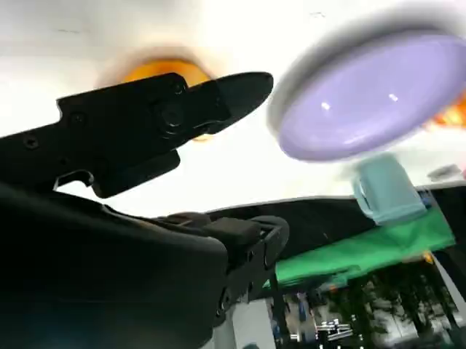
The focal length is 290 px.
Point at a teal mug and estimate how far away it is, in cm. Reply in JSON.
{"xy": [386, 190], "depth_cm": 44.9}
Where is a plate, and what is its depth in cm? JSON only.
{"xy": [364, 102], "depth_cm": 31.5}
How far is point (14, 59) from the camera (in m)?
0.190
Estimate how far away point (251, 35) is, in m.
0.208
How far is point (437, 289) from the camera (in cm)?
369.1
